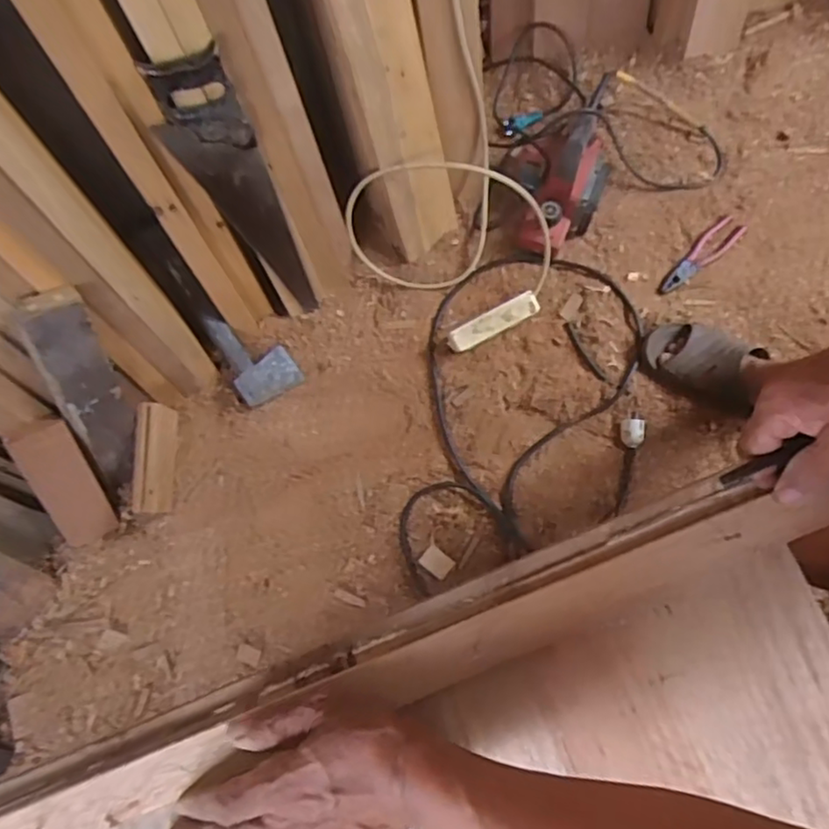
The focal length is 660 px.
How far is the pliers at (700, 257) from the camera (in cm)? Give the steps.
Opposite edges: (662, 295), (740, 225)
Actual size across the line of sight ≈ 18.2 cm
Size in the image = √((740 - 662)² + (295 - 225)²) = 105 px
Depth = focal length · actual size / size in the image = 660 · 18.2 / 105 = 114.4 cm
